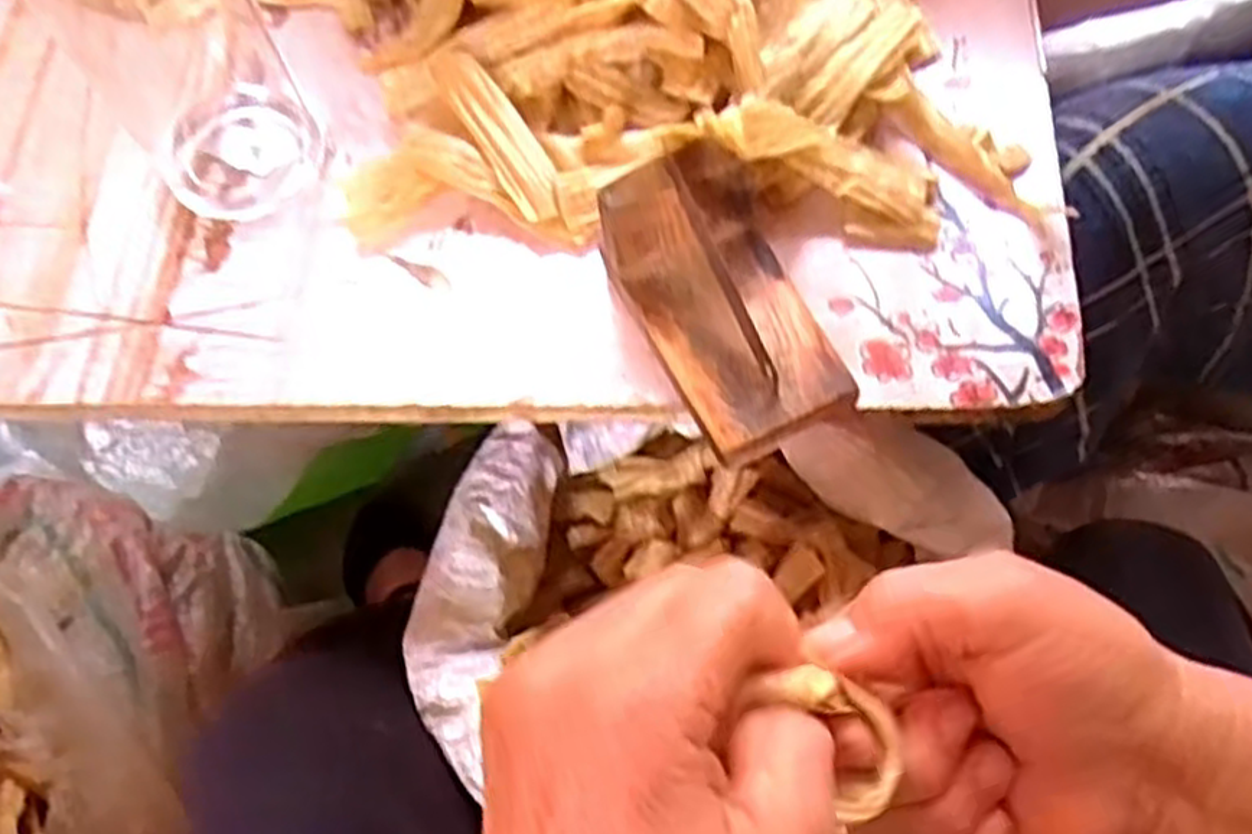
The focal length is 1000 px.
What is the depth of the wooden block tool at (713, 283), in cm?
37.8
